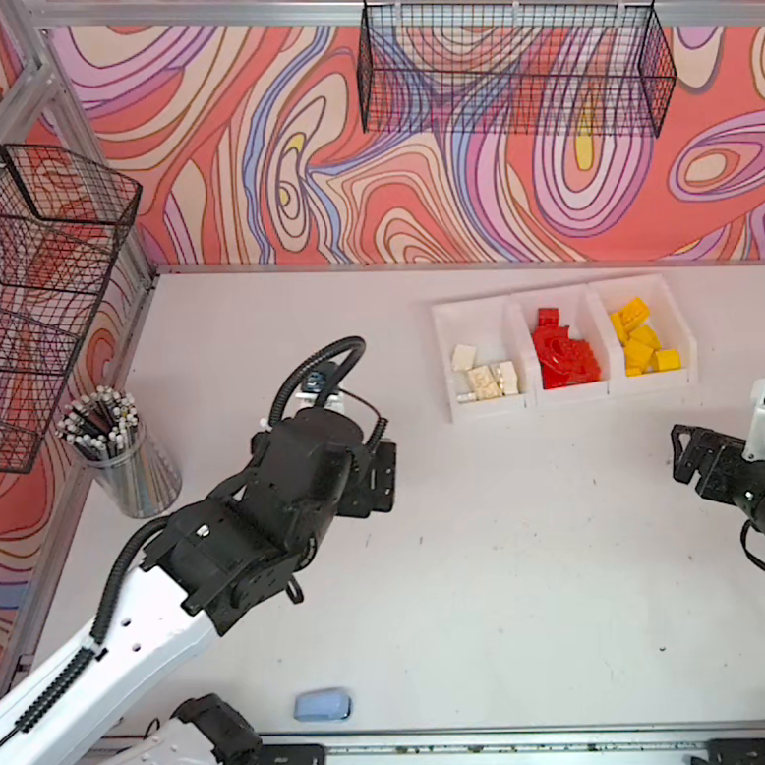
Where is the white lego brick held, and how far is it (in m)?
(483, 382), 1.068 m
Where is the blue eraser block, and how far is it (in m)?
(309, 704), 0.783 m
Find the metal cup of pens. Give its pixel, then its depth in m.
(103, 427), 0.854 m
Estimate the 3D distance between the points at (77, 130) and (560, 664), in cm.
97.5
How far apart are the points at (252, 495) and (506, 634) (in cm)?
44.0
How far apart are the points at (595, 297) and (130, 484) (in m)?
0.69
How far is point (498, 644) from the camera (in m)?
0.85
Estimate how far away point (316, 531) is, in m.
0.57
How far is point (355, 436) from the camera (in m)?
0.57
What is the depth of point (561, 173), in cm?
116.1
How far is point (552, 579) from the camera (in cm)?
89.2
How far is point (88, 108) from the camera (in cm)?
104.3
